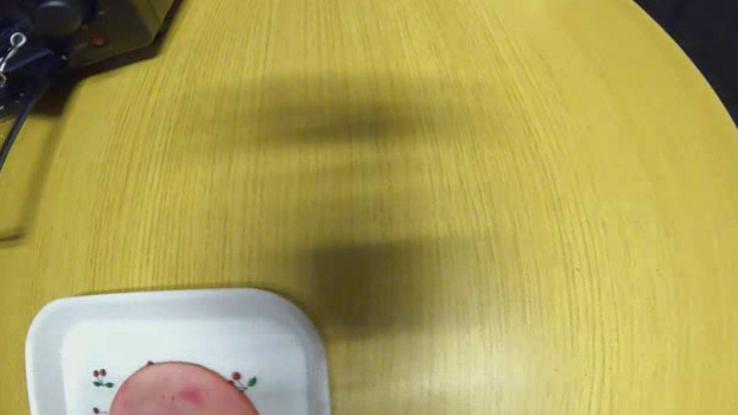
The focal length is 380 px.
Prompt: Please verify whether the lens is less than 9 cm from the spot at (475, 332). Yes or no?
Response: no

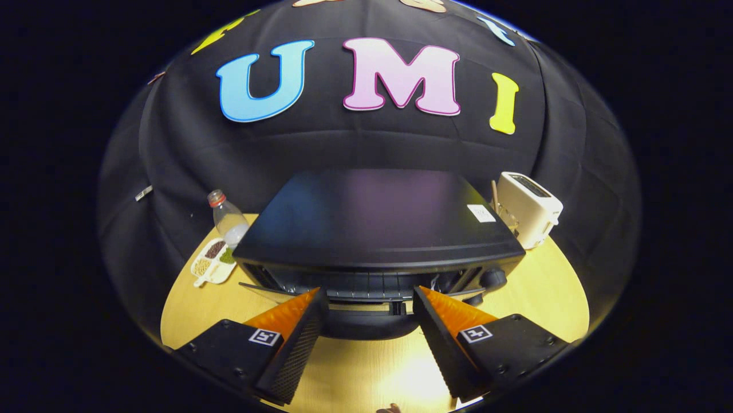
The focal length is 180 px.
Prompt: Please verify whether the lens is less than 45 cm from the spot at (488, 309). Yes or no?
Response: yes

